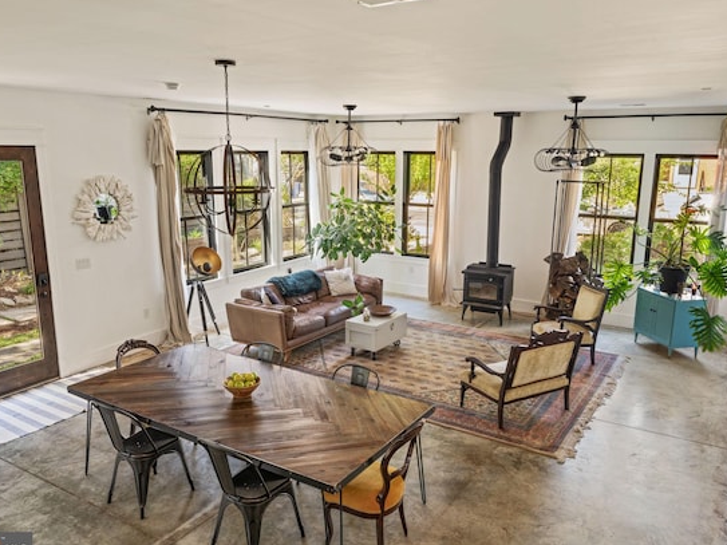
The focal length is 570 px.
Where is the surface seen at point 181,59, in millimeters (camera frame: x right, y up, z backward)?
(-1209, 1413, -3809)

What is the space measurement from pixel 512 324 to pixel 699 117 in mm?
3640

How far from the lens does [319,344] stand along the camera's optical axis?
7.45 m

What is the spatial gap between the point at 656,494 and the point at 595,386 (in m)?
1.98

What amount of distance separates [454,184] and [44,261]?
5.95 meters

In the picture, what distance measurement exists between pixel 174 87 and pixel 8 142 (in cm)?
180

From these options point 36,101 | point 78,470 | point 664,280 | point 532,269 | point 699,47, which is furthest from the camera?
point 532,269

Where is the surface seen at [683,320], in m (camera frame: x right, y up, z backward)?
(3.85, -0.58, -6.82)

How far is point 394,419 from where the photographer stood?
12.6 ft

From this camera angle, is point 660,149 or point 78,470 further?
point 660,149

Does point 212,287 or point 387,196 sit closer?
point 212,287

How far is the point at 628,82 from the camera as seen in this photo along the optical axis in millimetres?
4747

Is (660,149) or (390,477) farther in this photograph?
(660,149)

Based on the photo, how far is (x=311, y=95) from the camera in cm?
623

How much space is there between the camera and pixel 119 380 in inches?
176

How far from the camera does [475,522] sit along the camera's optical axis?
3915mm

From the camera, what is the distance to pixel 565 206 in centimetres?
834

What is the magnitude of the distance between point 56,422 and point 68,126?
10.2ft

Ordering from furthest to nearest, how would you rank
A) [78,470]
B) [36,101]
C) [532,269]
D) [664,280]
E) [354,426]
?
[532,269] > [664,280] > [36,101] > [78,470] > [354,426]

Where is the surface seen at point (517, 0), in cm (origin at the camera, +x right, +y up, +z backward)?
(60, 106, -224)

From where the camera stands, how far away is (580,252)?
7891 millimetres

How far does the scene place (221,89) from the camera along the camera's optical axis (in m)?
5.61

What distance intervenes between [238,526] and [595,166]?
22.5ft
